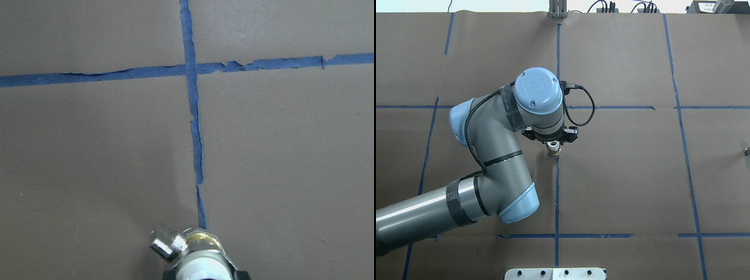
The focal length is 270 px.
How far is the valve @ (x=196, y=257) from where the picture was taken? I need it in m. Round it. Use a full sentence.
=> The valve @ (x=196, y=257) is at a depth of 0.18 meters.
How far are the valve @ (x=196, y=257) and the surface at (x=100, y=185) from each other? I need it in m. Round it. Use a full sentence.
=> The 3D distance between the valve @ (x=196, y=257) and the surface at (x=100, y=185) comes to 0.11 meters.
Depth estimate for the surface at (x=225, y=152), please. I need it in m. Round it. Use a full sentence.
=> The distance from the camera to the surface at (x=225, y=152) is 0.25 meters.
